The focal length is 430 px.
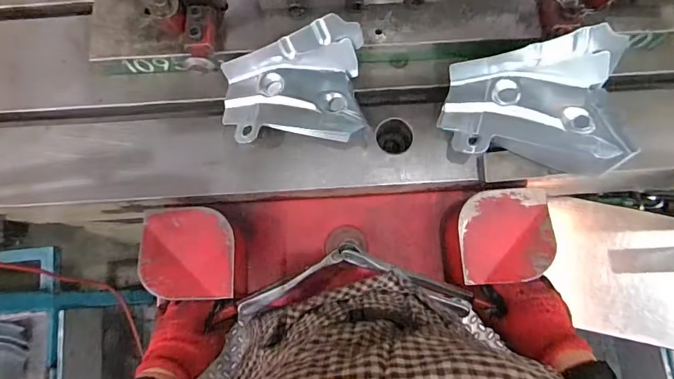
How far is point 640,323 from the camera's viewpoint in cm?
73.5

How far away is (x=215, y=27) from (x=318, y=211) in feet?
0.961

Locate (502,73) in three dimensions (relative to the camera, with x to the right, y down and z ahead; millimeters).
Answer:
(209, -147, 537)

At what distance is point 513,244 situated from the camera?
0.536 meters

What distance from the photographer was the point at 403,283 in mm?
494

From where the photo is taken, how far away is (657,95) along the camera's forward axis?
658mm

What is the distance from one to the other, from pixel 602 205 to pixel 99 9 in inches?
34.18

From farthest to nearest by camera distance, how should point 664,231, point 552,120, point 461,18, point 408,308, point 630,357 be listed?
point 630,357
point 664,231
point 461,18
point 552,120
point 408,308

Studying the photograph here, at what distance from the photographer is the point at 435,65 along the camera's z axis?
2.005 feet

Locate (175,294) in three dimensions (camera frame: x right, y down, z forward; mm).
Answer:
(-195, 128, 514)

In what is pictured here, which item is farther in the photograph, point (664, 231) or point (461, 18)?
point (664, 231)

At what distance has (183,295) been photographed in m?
0.516

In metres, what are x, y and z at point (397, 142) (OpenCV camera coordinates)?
(0.089, -0.069, 0.623)

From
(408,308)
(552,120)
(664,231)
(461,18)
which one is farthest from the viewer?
(664,231)

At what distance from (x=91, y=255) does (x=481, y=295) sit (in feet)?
4.587

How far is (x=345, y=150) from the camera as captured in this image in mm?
587

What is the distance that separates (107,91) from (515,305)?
616mm

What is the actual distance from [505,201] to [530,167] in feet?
0.187

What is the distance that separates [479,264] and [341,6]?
14.99 inches

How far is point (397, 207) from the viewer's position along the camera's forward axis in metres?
0.642

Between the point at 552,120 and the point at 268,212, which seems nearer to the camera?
the point at 552,120

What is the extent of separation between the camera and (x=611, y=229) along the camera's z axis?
0.771 meters
